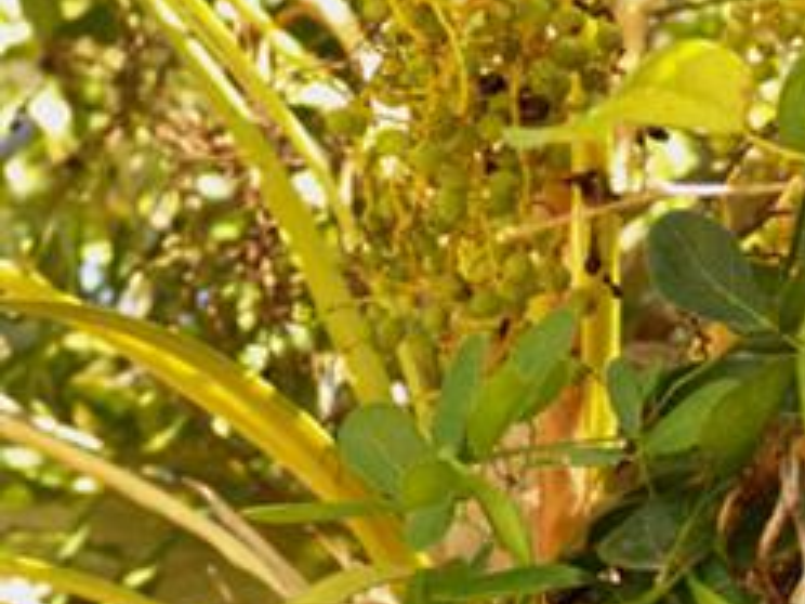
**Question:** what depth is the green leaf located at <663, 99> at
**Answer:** It's 107.8 cm away.

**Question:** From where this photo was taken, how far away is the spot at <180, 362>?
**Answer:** 135.3 cm or so.

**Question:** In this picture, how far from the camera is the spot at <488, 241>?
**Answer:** Roughly 125.7 cm from the viewpoint.

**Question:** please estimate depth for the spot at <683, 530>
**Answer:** Maybe 114.9 cm.

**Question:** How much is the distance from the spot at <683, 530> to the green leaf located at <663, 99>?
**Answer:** That's roughly 12.2 cm.

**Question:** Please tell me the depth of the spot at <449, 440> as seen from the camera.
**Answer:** 114.8 cm.

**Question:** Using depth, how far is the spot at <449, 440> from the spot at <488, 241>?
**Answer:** roughly 12.5 cm

